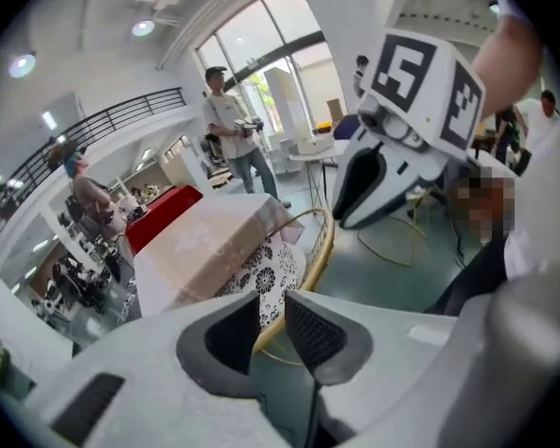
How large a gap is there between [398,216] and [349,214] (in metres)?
1.366

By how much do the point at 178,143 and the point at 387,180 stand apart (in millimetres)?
5947

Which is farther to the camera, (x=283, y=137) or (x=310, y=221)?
(x=283, y=137)

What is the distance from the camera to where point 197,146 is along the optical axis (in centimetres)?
418.5

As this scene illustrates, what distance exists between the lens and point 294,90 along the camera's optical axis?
2.359 metres

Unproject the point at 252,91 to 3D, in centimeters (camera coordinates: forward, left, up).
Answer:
(309.0, 74.1, 374.8)

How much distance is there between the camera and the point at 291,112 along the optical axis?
2192 millimetres

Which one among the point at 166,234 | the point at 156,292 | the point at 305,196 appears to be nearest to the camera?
the point at 156,292

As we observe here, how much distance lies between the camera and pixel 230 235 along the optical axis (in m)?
0.452

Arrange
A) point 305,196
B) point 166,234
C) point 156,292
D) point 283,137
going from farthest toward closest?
1. point 283,137
2. point 305,196
3. point 166,234
4. point 156,292

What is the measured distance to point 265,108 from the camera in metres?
3.380

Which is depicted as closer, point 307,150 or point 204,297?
point 204,297

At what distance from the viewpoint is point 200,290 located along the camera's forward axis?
1.193 ft

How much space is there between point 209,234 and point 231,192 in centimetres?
262.1

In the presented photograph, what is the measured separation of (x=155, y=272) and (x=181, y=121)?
512.3 centimetres

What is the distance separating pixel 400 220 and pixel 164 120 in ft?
18.275

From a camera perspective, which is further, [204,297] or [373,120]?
[204,297]

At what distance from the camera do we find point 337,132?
1.392 metres

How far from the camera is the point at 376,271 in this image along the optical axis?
842 millimetres

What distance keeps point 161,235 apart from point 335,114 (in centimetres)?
347.2

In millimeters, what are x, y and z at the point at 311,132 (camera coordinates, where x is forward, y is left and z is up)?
(3098, -790, 2219)

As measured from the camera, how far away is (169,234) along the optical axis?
2.098 ft

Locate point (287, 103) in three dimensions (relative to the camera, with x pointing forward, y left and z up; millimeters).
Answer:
(2054, -147, 2109)
